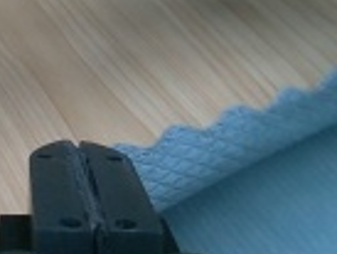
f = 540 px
**How far are the surface at (328, 190) and the surface at (21, 35) from each other (cm)? Return JSON.**
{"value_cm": 12.0}

**Guess how far the surface at (330, 40) is from the lens. [cm] Return JSON.**
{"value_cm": 22.4}

**Depth ordering question: the surface at (136, 139) in front of the surface at (188, 63) relative to the camera? Return JSON.**
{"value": true}

**Give me the depth of the surface at (328, 190). [cm] Return JSON.**
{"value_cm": 17.7}

